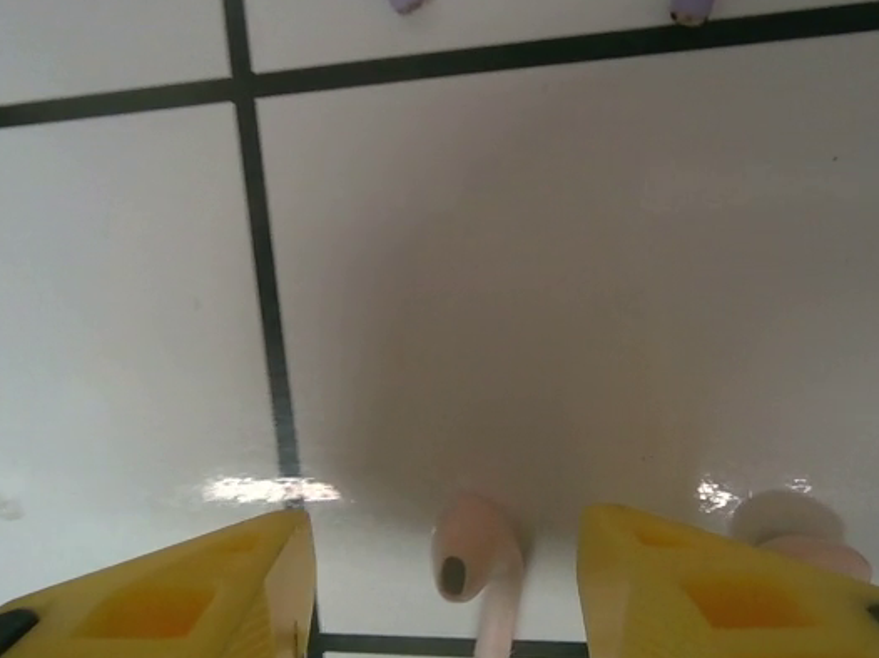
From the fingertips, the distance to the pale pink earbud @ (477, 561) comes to 1.4 centimeters.
